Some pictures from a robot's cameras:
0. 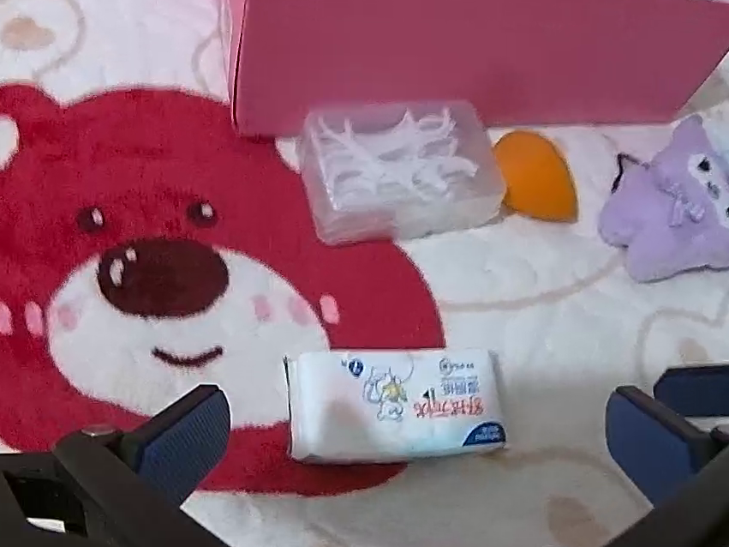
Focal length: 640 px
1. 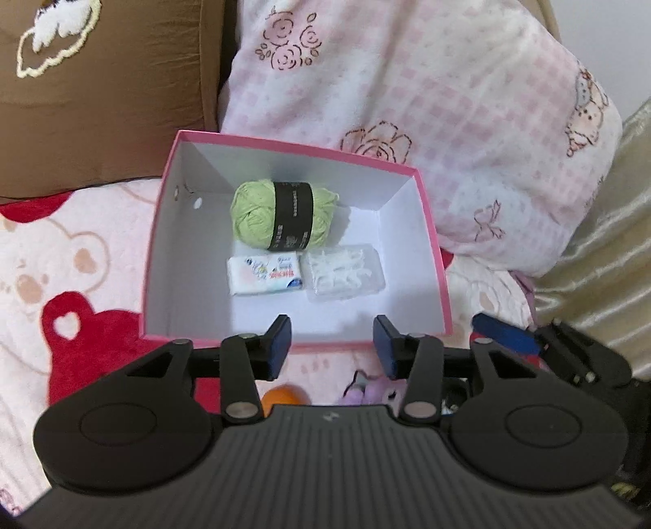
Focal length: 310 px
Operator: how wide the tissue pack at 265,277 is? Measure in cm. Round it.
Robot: 4 centimetres
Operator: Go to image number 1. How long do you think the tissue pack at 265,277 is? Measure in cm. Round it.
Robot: 8 centimetres
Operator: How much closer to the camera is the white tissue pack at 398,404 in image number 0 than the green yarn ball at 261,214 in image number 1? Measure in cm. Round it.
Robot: 7 centimetres
